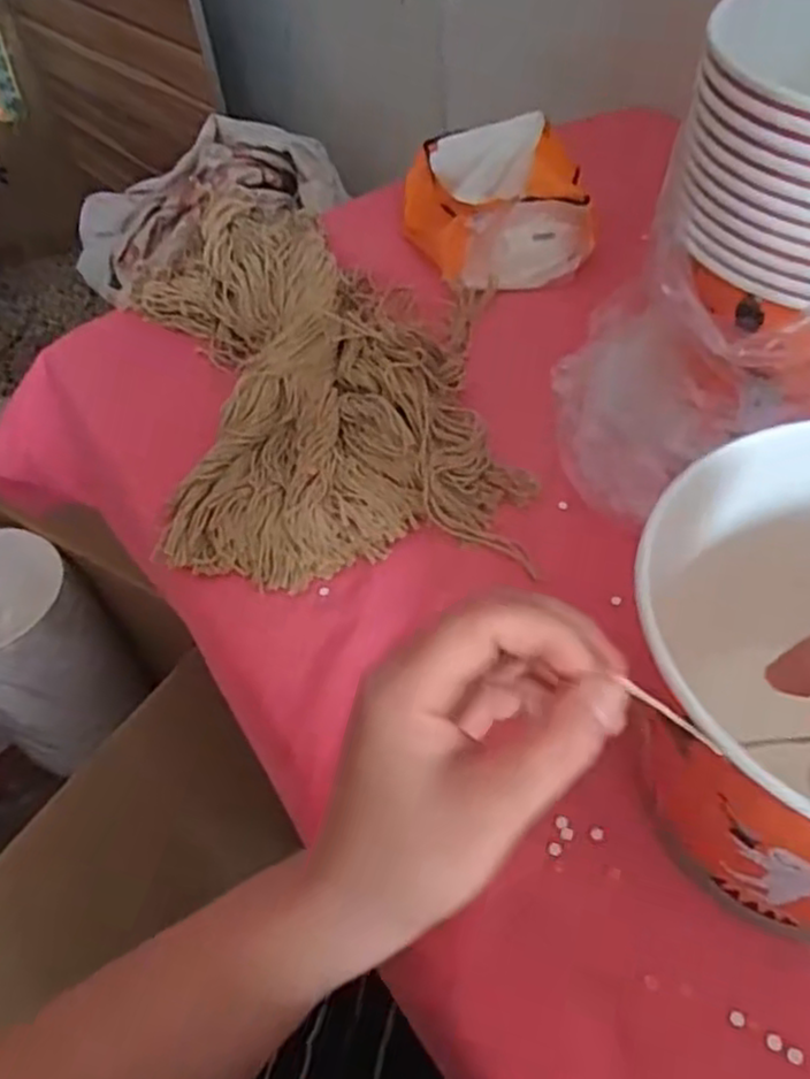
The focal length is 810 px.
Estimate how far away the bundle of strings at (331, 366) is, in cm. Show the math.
Opposite edges: (175, 493), (533, 493)
Physical size ≈ 22.7 cm
Size in the image = 533 - 175 = 358 px
Depth = focal length · physical size / size in the image = 810 · 22.7 / 358 = 51.4 cm
